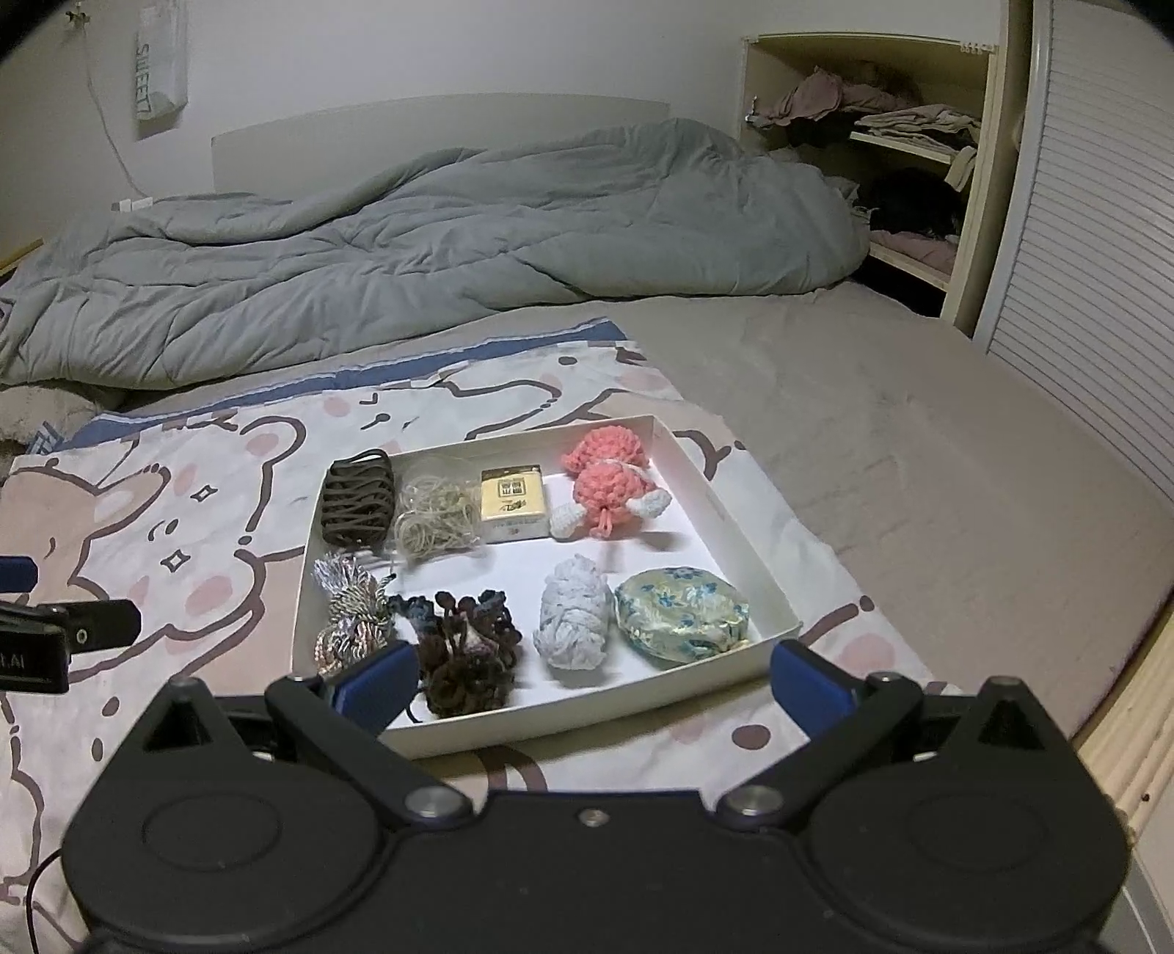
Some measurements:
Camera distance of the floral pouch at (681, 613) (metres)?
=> 0.347
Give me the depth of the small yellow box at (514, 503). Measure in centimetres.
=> 44.4
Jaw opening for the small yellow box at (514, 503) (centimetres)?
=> 5.5
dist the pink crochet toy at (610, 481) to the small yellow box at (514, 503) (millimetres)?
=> 80
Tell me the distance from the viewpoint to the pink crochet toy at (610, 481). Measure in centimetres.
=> 43.5
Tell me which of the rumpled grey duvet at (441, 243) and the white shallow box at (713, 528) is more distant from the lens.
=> rumpled grey duvet
